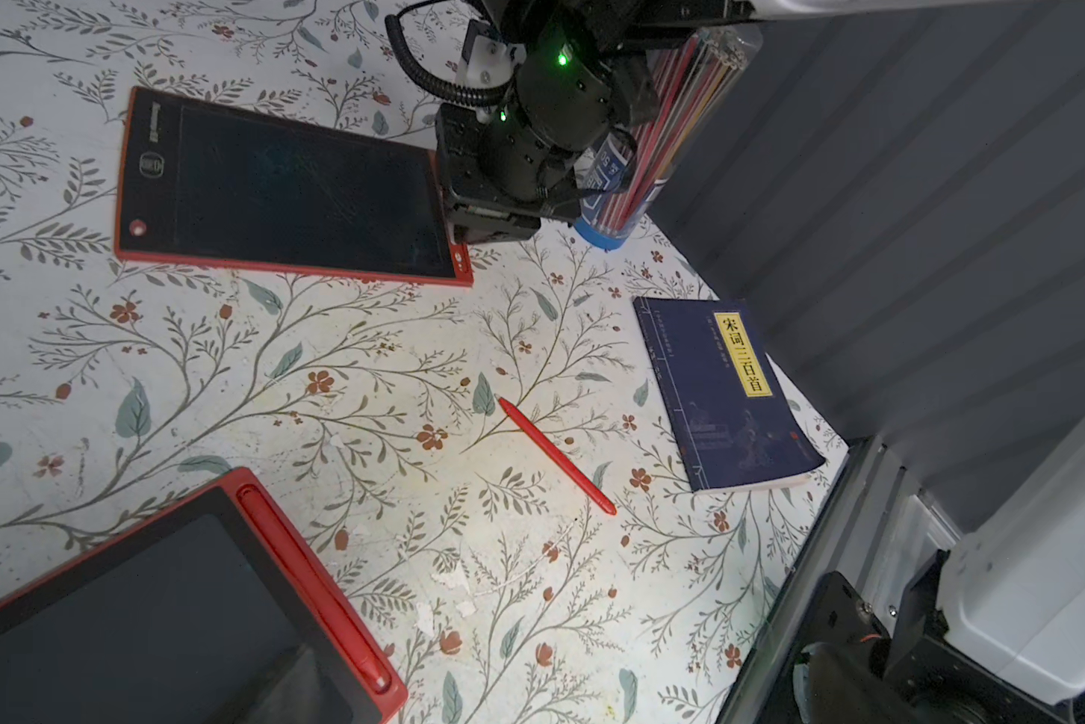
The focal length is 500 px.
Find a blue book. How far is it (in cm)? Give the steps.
Location: (745, 448)
Edge pixels: (702, 300), (762, 487)
Size in pixels = sqrt((762 - 702)^2 + (487 - 300)^2) = 196 px
Physical size ≈ 18.4 cm
Distance from the camera = focal length * physical size / size in pixels = 500 * 18.4 / 196 = 46.9 cm
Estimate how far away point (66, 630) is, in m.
0.210
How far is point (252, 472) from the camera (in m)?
0.272
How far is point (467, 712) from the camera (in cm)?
26.5
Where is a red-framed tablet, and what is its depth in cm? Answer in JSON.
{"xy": [247, 190], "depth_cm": 35.1}
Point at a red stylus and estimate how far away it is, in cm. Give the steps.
Location: (521, 420)
Edge pixels: (498, 398), (616, 514)
Size in pixels = sqrt((616 - 498)^2 + (514 - 398)^2) = 165 px
Physical size ≈ 11.5 cm
Distance from the camera = focal length * physical size / size in pixels = 500 * 11.5 / 165 = 34.8 cm
